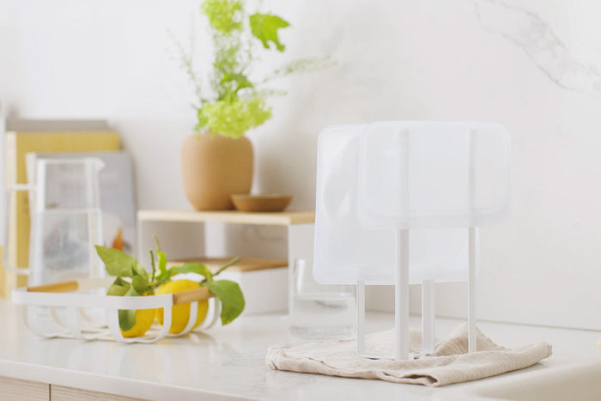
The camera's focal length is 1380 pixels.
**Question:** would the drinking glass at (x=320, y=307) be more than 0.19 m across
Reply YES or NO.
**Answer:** NO

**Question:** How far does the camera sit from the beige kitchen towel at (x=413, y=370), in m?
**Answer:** approx. 1.386 m

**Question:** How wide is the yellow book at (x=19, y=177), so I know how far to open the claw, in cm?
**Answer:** approx. 18.0 cm

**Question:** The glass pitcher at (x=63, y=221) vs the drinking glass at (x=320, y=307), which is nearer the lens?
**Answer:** the drinking glass

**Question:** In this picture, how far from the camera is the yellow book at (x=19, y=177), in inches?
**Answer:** approx. 85.8 in

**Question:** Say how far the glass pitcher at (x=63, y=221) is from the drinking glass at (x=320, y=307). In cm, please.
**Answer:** approx. 44.6 cm

